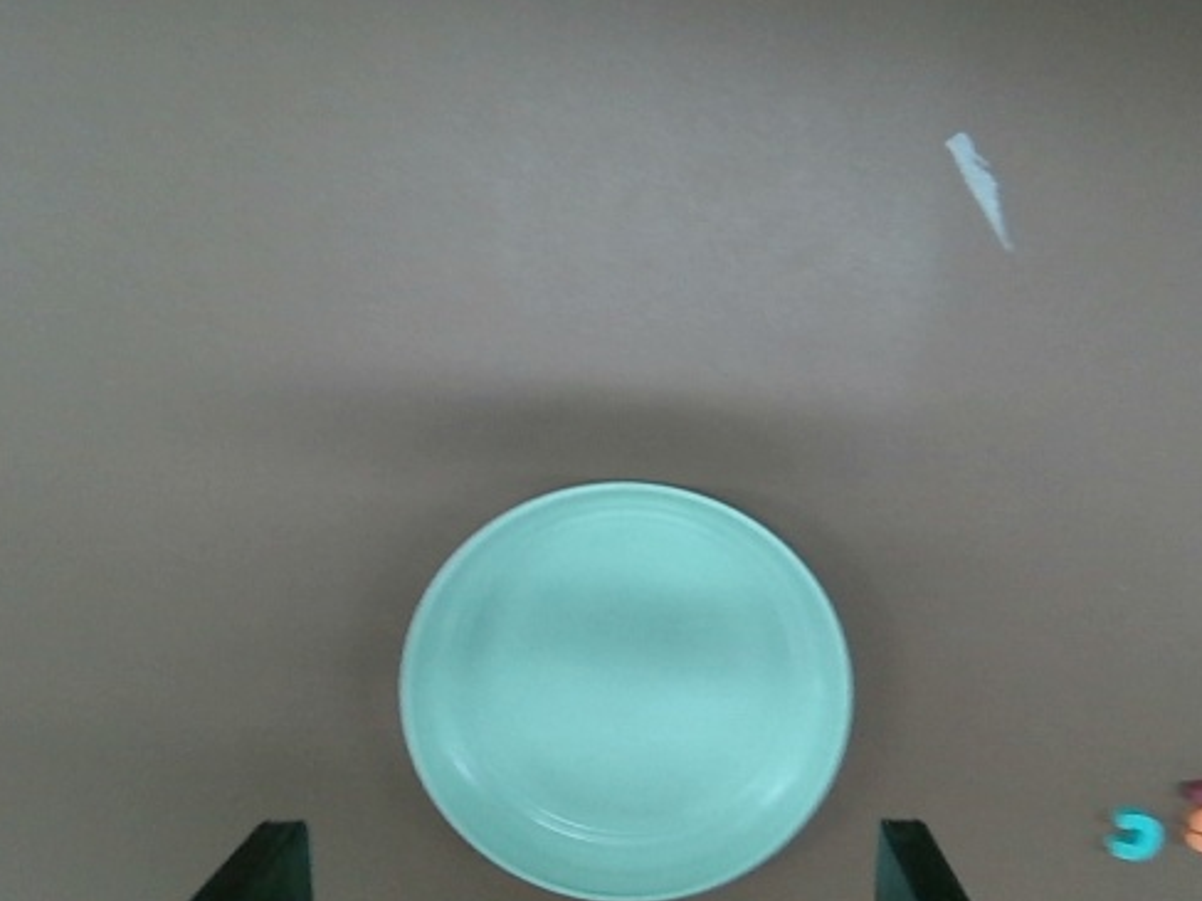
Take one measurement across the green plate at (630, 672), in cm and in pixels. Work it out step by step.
Real size ≈ 19.8 cm
Edges: (401, 692), (850, 692)
Apparent size = 850 − 401 = 449 px
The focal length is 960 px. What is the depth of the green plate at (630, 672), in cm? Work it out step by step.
Depth = focal length × real size ÷ apparent size = 960 × 19.8 ÷ 449 = 42.3 cm
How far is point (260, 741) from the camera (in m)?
0.45
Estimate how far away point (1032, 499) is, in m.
0.43
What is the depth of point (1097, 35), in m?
0.40
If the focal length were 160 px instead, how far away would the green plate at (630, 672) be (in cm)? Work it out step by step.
Depth = focal length × real size ÷ apparent size = 160 × 19.8 ÷ 449 = 7.1 cm
